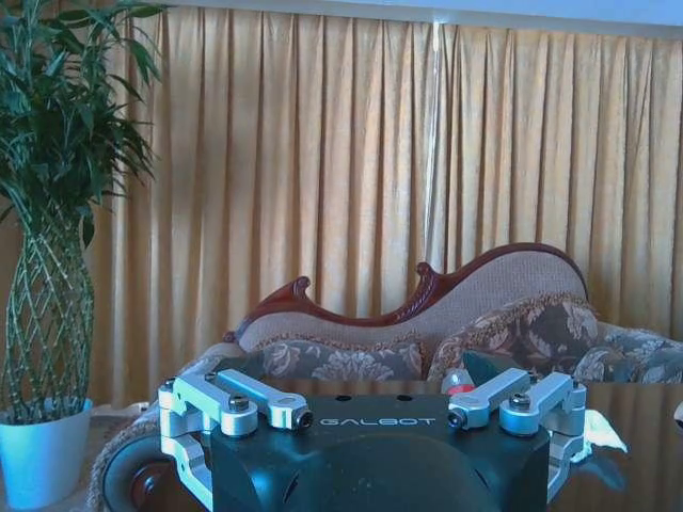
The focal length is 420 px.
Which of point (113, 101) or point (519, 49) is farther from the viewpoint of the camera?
point (519, 49)

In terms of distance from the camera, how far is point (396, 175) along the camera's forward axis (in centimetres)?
243.1

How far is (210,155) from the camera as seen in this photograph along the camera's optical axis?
2.368 meters

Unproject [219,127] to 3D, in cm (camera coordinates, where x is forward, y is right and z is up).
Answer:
(236.4, -69.6, 75.6)

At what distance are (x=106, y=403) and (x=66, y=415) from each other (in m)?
0.722

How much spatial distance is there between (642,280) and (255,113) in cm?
257.2

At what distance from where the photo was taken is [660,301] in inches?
102.57

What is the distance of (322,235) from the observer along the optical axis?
2432 mm

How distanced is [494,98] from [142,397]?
106.58 inches

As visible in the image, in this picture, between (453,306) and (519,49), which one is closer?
(453,306)

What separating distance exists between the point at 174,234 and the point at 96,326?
2.161ft

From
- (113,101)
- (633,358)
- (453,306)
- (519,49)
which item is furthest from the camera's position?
(519,49)

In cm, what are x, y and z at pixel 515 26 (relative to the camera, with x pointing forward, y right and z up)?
(247.1, 102.3, 139.4)

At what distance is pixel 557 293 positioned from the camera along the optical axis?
173.6 cm

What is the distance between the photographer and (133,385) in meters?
2.387

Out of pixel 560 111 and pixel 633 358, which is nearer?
pixel 633 358

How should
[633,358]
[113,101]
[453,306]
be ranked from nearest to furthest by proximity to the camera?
[633,358]
[453,306]
[113,101]

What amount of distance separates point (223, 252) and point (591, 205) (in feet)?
7.350

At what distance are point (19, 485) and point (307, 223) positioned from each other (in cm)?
170.9

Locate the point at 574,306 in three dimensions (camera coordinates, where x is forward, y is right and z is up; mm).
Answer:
(1717, 950, -185)

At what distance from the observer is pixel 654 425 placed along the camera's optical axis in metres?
0.590

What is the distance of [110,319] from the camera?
234.9 centimetres

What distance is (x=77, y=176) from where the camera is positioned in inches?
64.95
